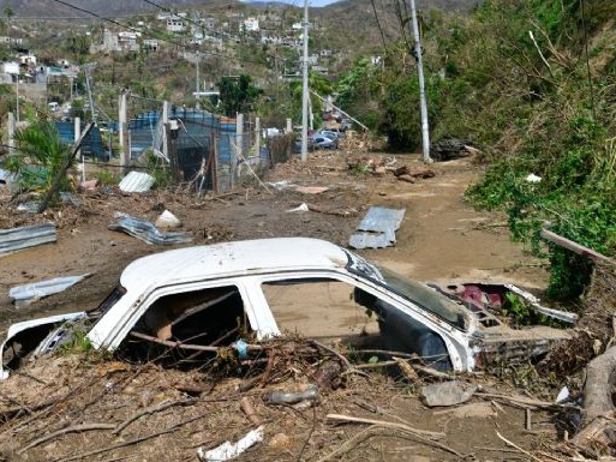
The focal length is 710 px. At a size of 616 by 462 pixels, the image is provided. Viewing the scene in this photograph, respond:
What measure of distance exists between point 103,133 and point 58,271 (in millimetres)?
17738

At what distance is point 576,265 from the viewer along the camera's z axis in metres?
7.60

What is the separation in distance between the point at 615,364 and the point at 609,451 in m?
0.97

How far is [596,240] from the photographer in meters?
7.73

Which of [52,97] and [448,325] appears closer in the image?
[448,325]

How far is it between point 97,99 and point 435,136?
31.7 m

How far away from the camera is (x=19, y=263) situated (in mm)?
11618

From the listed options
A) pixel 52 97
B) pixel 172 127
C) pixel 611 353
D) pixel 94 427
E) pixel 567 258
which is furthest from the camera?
pixel 52 97

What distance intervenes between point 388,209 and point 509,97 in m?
8.04

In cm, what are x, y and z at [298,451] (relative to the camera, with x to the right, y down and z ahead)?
(-5, 113, 366)

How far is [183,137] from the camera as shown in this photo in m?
19.1

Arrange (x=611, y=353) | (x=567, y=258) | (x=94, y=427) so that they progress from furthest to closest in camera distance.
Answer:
(x=567, y=258)
(x=611, y=353)
(x=94, y=427)

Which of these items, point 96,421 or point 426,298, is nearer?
point 96,421

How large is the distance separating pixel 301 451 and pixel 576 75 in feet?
58.3

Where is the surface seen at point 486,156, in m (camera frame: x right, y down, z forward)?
(5.49, -2.29, 22.28)

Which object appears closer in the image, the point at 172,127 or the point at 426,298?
the point at 426,298

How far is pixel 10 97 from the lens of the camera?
5066 cm

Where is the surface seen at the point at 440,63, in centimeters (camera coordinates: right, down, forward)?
(679, -866, 3717)

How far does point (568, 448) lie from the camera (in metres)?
3.57

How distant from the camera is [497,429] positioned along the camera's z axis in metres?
3.99

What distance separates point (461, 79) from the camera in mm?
31611

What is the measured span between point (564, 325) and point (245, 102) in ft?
172

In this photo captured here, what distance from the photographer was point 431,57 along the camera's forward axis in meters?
37.0
